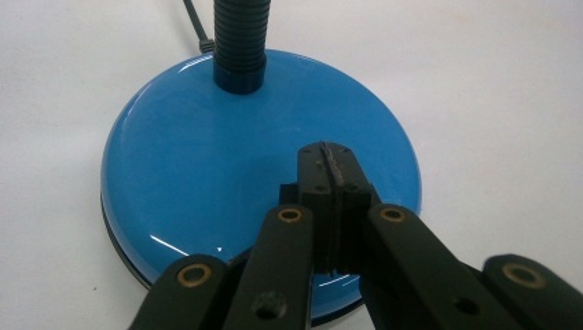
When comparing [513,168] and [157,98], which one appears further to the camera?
[513,168]

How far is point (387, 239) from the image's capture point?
63 mm

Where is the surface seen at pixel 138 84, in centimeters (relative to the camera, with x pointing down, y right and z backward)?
(-4.5, -8.5, -16.5)

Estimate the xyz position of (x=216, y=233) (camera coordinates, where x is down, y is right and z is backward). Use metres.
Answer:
(0.023, -0.025, -0.100)

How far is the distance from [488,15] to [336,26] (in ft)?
0.579

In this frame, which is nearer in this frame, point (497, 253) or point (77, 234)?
point (77, 234)

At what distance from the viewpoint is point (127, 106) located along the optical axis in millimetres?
126

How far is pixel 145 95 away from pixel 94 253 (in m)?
0.067

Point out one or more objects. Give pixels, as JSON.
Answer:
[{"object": "cord", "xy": [195, 24]}]

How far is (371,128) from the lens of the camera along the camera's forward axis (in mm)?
138

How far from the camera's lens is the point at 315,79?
0.151 meters

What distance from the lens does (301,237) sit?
6.4cm

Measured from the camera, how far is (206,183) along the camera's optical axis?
109 mm

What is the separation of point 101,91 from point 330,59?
142 millimetres

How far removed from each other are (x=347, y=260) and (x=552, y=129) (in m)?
0.211

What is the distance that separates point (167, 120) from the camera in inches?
4.83

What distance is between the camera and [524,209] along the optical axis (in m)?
0.157

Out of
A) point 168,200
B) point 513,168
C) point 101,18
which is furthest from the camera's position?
point 101,18
